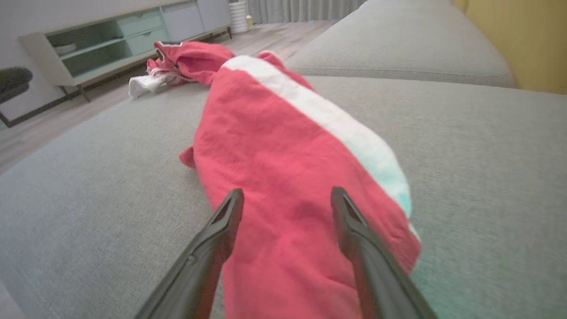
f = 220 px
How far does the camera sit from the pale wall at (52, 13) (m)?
Approx. 1.525 metres.
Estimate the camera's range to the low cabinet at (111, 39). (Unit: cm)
Approx. 175.8 centimetres.
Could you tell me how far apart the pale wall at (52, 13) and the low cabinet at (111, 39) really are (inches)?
Approx. 16.1 inches.
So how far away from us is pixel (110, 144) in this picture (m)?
Approx. 0.294 metres.
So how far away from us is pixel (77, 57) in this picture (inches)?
Approx. 62.2 inches.
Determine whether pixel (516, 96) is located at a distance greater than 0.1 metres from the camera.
Yes.
